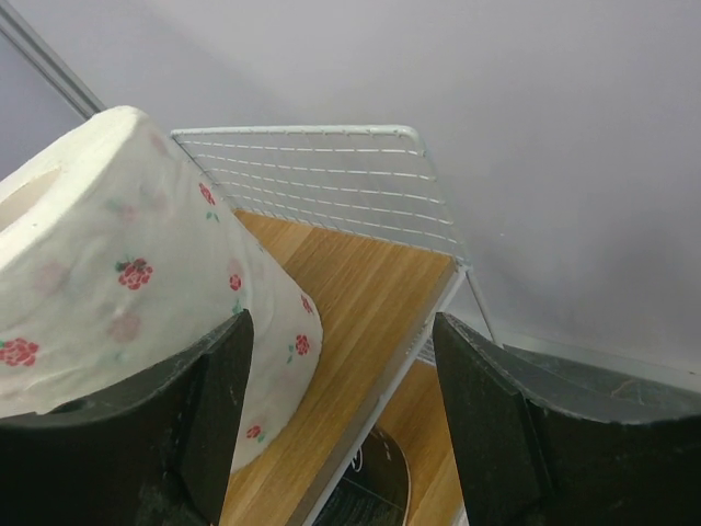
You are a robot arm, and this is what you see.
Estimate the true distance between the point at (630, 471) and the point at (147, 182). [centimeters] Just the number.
13.0
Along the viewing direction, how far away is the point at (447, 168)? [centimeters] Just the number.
43.1
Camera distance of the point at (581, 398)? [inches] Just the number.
3.1
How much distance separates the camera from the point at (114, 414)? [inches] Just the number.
2.7
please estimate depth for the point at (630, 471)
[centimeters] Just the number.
5.2
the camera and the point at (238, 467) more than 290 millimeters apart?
no
